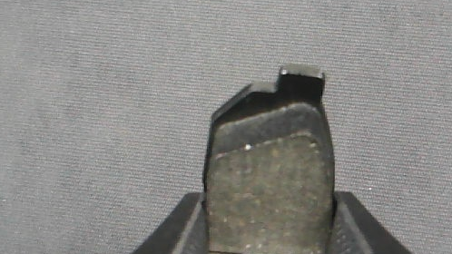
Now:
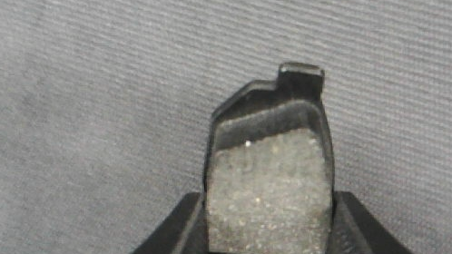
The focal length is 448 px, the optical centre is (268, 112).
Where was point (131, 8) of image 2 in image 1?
[114, 56]
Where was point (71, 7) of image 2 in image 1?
[81, 61]
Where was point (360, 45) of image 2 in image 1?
[233, 52]
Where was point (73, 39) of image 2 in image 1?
[83, 77]
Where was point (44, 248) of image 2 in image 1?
[70, 200]
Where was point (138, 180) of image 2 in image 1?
[126, 144]
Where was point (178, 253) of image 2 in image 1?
on the gripper
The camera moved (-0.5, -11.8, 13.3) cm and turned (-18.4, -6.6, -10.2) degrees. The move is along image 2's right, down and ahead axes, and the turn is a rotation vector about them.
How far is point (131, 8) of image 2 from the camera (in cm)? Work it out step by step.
In image 1: (114, 56)
Lens distortion: small
With the camera's turn undone = (114, 56) rotated by (18.4, 6.6, 10.2) degrees = (183, -122)
Parallax in y = -122 - 8 = -130 px
Pixels from centre = -122 - 112 = -234 px
Depth = (focal length × move down - pixels from centre × move ahead) / parallax = (448 × (-11.8) - (-234) × 13.3) / (-130) = (-5286.4 - (-3112.2)) / (-130) = -2174.2 / (-130) = 16.7 cm
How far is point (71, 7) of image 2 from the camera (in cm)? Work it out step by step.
In image 1: (81, 61)
Lens distortion: small
With the camera's turn undone = (81, 61) rotated by (18.4, 6.6, 10.2) degrees = (149, -121)
Parallax in y = -121 - 7 = -128 px
Pixels from centre = -121 - 112 = -233 px
Depth = (focal length × move down - pixels from centre × move ahead) / parallax = (448 × (-11.8) - (-233) × 13.3) / (-128) = (-5286.4 - (-3098.9)) / (-128) = -2187.5 / (-128) = 17.1 cm
